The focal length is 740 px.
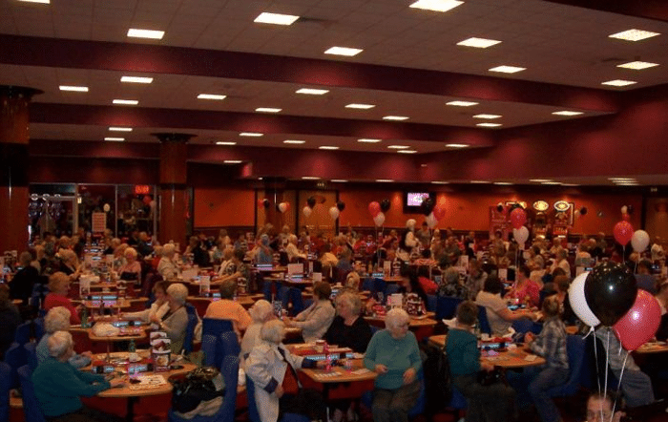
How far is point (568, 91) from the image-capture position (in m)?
12.8

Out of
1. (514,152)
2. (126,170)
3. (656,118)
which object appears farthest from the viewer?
(126,170)

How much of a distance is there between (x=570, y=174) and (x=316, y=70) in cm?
720

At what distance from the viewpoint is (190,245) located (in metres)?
17.3

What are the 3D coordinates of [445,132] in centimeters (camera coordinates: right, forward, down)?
(264, 1769, -187)

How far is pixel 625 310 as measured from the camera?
4.77 meters

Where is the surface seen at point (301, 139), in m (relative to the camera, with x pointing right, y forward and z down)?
(-0.83, 18.77, -1.79)

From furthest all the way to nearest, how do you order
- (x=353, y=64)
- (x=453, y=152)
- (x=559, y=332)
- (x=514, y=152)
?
(x=453, y=152), (x=514, y=152), (x=353, y=64), (x=559, y=332)

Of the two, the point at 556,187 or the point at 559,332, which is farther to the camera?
the point at 556,187

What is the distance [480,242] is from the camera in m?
24.6

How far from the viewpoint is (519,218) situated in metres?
17.3

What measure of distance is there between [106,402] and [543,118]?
36.6 ft

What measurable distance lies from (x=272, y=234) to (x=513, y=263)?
27.8ft

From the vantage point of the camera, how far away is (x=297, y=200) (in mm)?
29562

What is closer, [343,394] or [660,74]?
[343,394]

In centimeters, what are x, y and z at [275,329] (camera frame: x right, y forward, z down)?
(-47, 596, 95)

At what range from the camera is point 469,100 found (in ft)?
40.1

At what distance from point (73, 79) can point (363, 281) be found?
6056 mm

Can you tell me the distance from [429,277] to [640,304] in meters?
10.1

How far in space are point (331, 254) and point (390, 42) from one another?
266 inches

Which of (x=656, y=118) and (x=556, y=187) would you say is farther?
(x=556, y=187)

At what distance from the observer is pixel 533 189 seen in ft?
88.3

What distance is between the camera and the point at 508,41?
9148 mm
